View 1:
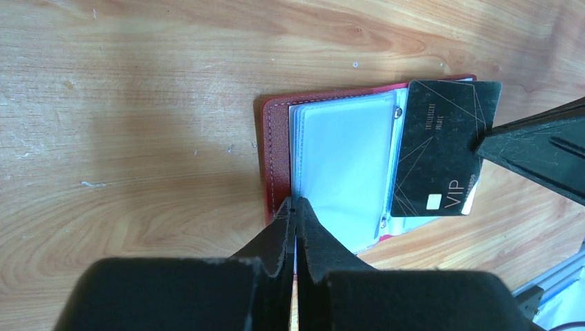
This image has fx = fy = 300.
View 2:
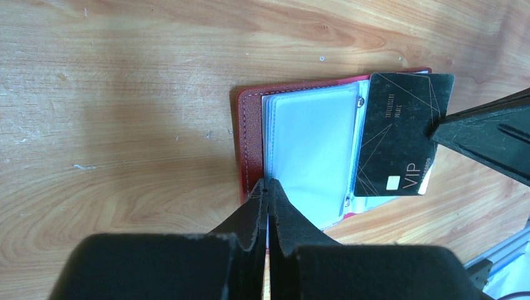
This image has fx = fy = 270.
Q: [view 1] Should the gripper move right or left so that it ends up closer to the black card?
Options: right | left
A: right
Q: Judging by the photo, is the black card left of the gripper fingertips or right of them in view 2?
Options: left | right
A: right
